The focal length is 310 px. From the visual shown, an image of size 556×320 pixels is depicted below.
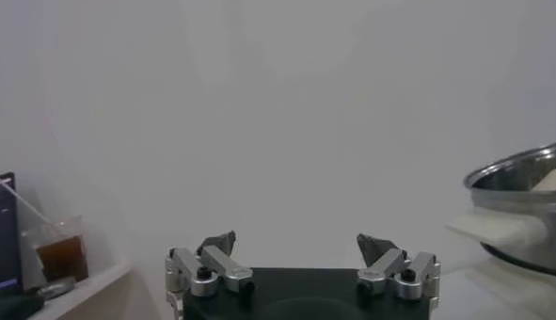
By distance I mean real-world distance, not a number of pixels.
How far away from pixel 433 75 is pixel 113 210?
0.720 meters

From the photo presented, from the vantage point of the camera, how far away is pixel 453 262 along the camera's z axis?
2.007 feet

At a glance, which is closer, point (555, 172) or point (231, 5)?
point (555, 172)

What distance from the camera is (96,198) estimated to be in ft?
2.200

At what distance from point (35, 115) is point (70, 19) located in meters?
0.218

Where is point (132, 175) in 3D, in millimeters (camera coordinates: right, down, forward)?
(-309, 33, 663)

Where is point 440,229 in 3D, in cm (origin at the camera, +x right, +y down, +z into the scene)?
(33.1, 14.0, 61.5)

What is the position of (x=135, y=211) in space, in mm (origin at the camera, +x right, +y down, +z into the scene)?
(-305, 110, 666)

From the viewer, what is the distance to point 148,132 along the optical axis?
65.6 cm

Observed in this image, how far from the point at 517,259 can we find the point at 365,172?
34.4cm

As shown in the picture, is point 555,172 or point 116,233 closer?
point 555,172

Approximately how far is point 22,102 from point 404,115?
80.7 cm

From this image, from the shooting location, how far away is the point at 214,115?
644 millimetres

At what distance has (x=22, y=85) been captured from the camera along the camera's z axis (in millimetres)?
675

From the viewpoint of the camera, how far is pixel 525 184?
15.15 inches

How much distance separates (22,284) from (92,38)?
527mm

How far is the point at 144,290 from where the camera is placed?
67.3 centimetres

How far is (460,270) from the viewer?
598 millimetres

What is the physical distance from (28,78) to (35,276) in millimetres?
416

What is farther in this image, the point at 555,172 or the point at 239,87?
the point at 239,87

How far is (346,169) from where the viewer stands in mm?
626
